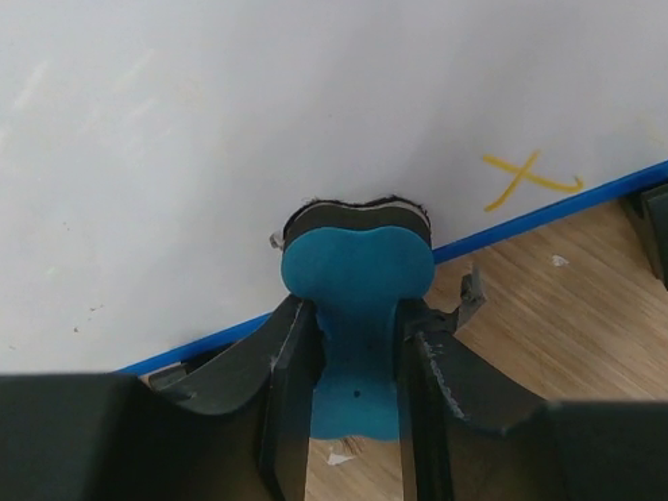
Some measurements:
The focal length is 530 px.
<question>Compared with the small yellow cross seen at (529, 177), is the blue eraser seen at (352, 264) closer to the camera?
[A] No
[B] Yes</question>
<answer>[B]</answer>
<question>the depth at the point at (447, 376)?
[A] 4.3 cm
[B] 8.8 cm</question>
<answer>[B]</answer>
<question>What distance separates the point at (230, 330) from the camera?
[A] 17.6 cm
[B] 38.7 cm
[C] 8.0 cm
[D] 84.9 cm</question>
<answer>[A]</answer>
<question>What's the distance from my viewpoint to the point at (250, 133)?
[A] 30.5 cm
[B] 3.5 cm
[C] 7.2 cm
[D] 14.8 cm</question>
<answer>[D]</answer>
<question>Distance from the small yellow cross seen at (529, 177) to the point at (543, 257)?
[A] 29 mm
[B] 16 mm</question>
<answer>[A]</answer>
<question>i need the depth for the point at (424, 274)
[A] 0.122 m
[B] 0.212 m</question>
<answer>[A]</answer>
